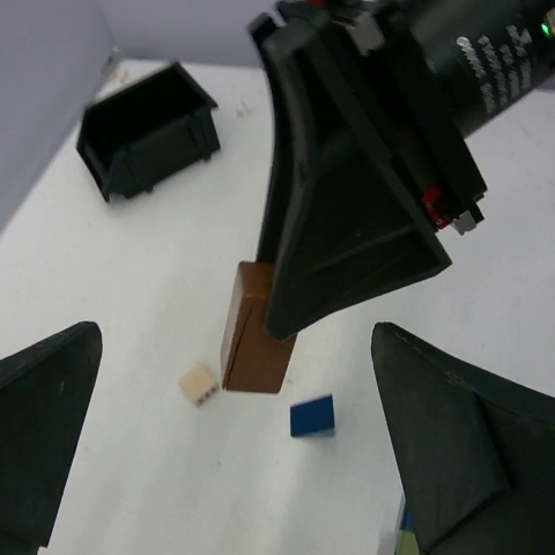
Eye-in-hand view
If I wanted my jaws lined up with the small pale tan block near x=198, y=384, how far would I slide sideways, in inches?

2.0 inches to the left

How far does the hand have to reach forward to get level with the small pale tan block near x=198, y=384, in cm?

~14.9 centimetres

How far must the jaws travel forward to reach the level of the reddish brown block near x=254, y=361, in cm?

~4.5 centimetres

